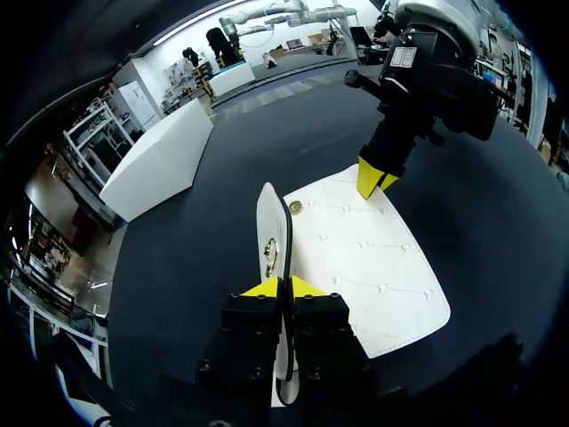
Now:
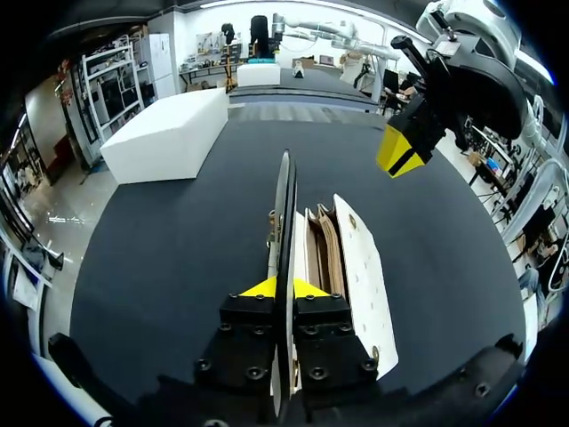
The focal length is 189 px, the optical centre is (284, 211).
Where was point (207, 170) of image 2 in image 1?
[201, 174]
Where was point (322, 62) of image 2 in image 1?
[291, 47]
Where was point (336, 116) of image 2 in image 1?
[317, 82]
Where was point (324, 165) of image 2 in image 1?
[317, 125]
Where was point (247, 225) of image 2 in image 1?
[248, 211]
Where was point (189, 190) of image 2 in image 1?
[189, 200]
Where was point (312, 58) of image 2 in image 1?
[280, 47]
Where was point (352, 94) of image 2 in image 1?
[328, 60]
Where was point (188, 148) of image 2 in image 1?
[172, 161]
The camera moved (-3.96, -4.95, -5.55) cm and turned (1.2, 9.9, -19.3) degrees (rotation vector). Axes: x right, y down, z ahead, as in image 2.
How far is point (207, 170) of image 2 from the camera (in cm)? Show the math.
In image 1: (201, 174)
Lens distortion: too large to triangulate
Depth ≈ 46.3 cm
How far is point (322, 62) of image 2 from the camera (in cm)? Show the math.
In image 1: (291, 47)
Lens distortion: too large to triangulate
Depth ≈ 340.1 cm
